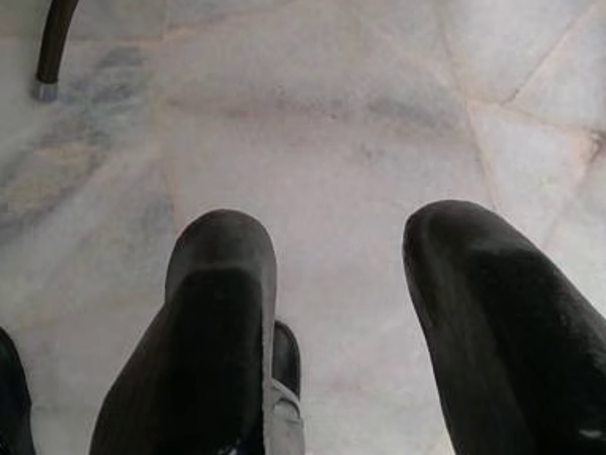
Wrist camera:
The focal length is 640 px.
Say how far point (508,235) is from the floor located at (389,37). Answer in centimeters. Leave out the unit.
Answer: 59.1
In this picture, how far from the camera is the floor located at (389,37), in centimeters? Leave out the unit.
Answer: 64.2
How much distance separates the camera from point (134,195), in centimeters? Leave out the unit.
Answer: 62.9
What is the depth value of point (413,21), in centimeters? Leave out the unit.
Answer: 64.4
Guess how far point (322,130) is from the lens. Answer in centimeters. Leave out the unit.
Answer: 63.6
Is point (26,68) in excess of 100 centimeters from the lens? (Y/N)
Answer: N
